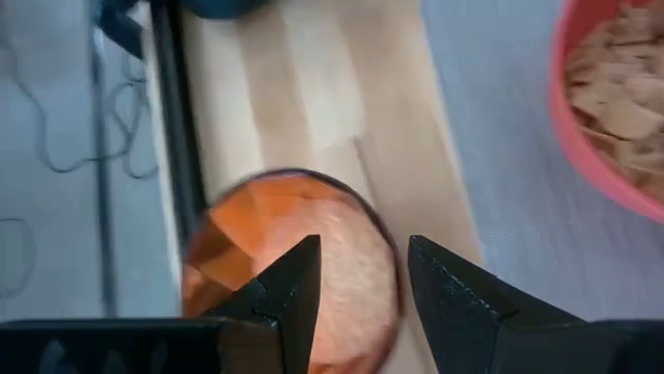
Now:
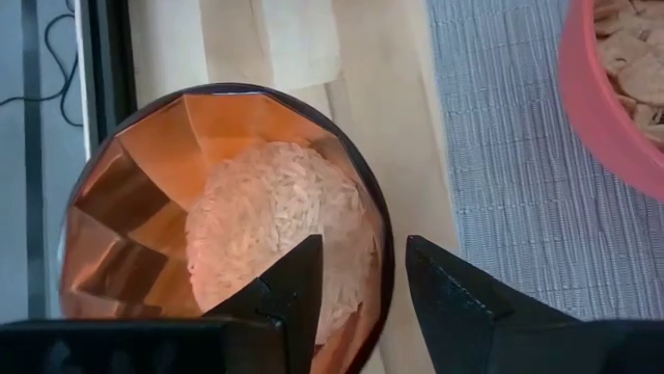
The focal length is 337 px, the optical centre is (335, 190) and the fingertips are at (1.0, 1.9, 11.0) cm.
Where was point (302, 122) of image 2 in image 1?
[331, 189]
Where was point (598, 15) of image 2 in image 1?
[577, 65]
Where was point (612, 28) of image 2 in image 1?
[591, 76]
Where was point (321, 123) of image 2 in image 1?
[344, 189]
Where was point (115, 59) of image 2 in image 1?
[187, 141]
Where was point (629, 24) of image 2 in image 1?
[608, 71]
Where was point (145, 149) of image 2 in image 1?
[224, 217]
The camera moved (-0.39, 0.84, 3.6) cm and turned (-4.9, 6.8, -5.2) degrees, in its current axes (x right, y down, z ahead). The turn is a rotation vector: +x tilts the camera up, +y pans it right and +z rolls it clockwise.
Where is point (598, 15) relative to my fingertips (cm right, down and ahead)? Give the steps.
Match in image 1: (577, 65)
Lens distortion: small
Corrected for the turn = (577, 65) rotated by (4.9, -6.8, 5.2) degrees = (538, 62)
Parallax in x = 538 - 598 = -60 px
Pixels from centre = 538 - 335 = 203 px
Depth = (focal length · move right - pixels from centre · move ahead) / parallax = (337 · (-0.39) - 203 · 3.6) / (-60) = (-131.43 - 730.8) / (-60) = -862.23 / (-60) = 14.4 cm
Right of the camera ≈ 11.4 cm
Down from the camera ≈ -7.6 cm
From the fingertips = (right, down, depth) - fingertips = (11.4, -7.6, 14.4) - (1.0, 1.9, 11.0) = (10.4, -9.5, 3.4) cm
Would the fingertips close on that exact spot? no
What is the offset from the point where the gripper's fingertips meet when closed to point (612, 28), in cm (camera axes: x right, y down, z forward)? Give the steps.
Match in image 1: (591, 76)
Lens distortion: small
Corrected for the turn = (591, 76) rotated by (4.9, -6.8, 5.2) degrees = (549, 75)
Parallax in x = 549 - 612 = -63 px
Pixels from centre = 549 - 335 = 214 px
Depth = (focal length · move right - pixels from centre · move ahead) / parallax = (337 · (-0.39) - 214 · 3.6) / (-63) = (-131.43 - 770.4) / (-63) = -901.83 / (-63) = 14.3 cm
Right of the camera = (x - centre x) · depth / focal length = (612 - 335) · 14.3 / 337 = 11.8 cm
Down from the camera = (y - centre y) · depth / focal length = (28 - 190) · 14.3 / 337 = -6.9 cm
From the fingertips = (right, down, depth) - fingertips = (11.8, -6.9, 14.3) - (1.0, 1.9, 11.0) = (10.8, -8.8, 3.3) cm
Would the fingertips close on that exact spot? no
